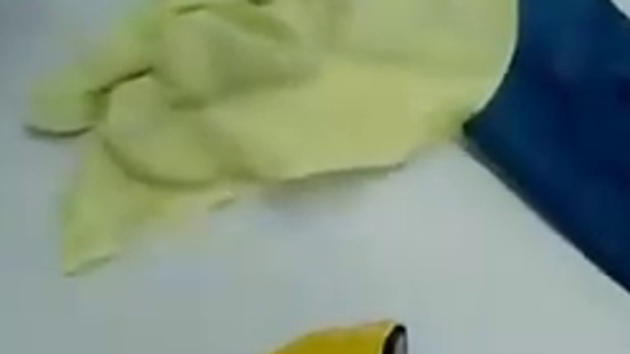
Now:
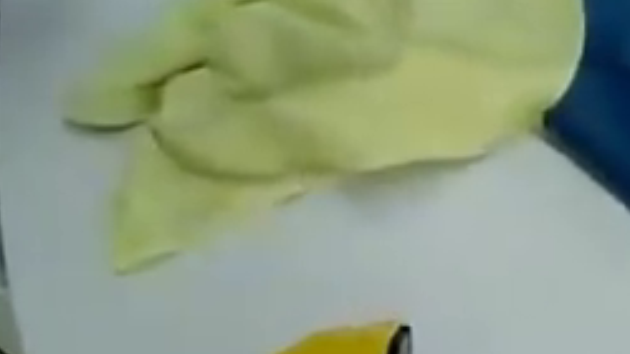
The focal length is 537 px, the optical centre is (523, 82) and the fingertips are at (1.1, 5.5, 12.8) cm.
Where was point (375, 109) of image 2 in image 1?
[305, 118]
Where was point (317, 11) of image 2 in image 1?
[254, 20]
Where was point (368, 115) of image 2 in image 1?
[296, 123]
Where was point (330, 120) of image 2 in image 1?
[257, 129]
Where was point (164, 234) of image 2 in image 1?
[107, 238]
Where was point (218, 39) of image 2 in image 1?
[161, 47]
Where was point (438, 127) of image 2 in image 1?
[365, 135]
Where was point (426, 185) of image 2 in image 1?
[349, 194]
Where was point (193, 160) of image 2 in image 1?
[134, 166]
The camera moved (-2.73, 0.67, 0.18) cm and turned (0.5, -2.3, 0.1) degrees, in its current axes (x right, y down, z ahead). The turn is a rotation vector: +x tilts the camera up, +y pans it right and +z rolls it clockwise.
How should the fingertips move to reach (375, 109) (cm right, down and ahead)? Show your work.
In image 1: (305, 118)
Lens distortion: too large to triangulate
Estimated depth ≈ 23.3 cm
Right of the camera ≈ -6.6 cm
Down from the camera ≈ 1.2 cm
From the fingertips = (right, down, depth) - fingertips = (-6.6, 1.2, 23.3) - (1.1, 5.5, 12.8) = (-7.7, -4.3, 10.5) cm
Between the fingers? no
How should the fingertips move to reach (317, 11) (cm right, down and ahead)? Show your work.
In image 1: (254, 20)
Lens distortion: too large to triangulate
Estimated depth ≈ 28.6 cm
Right of the camera ≈ -11.7 cm
Down from the camera ≈ -4.0 cm
From the fingertips = (right, down, depth) - fingertips = (-11.7, -4.0, 28.6) - (1.1, 5.5, 12.8) = (-12.8, -9.5, 15.8) cm
Between the fingers? no
